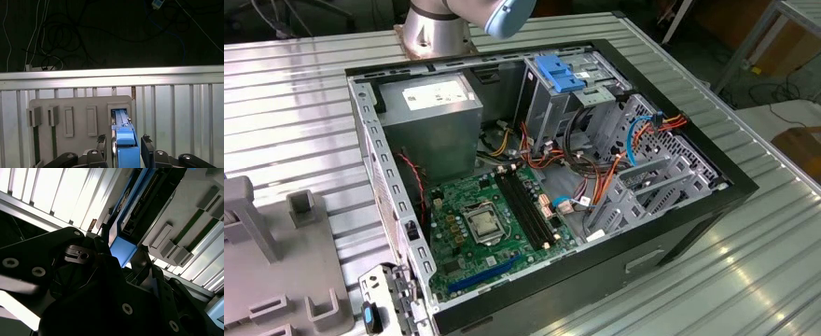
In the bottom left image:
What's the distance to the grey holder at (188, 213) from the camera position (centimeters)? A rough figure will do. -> About 26 cm.
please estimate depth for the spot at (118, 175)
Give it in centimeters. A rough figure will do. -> About 23 cm.
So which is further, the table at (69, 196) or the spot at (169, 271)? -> The spot at (169, 271).
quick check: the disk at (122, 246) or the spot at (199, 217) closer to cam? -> The disk at (122, 246).
